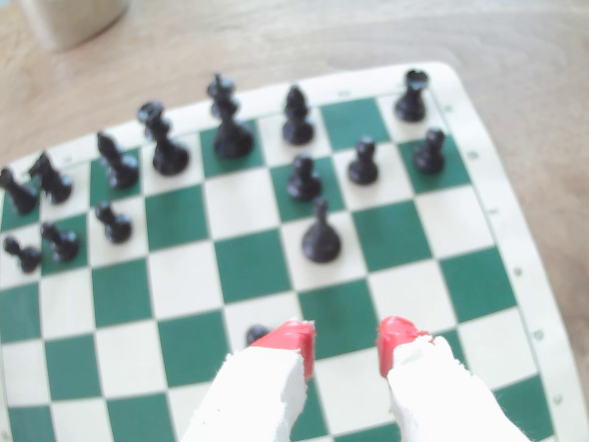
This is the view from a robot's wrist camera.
(1) ok so the surface at column 65, row 267 and the surface at column 77, row 39, which one is further away from the camera in this shot
Solution: The surface at column 77, row 39 is deeper.
(2) At what distance from the camera does the surface at column 415, row 129 appear, in centimeters?
Solution: 29.1 centimeters.
(3) So how far is the surface at column 65, row 267 from the surface at column 77, row 39, in centimeters?
Solution: The distance is about 19.9 centimeters.
(4) Please report the distance between the lens and the surface at column 181, row 88. Measure in centimeters.
Solution: 31.9 centimeters or so.
(5) how far is it the surface at column 268, row 170 to the surface at column 415, row 129
Measure in centimeters.
Solution: Best guess: 9.1 centimeters.
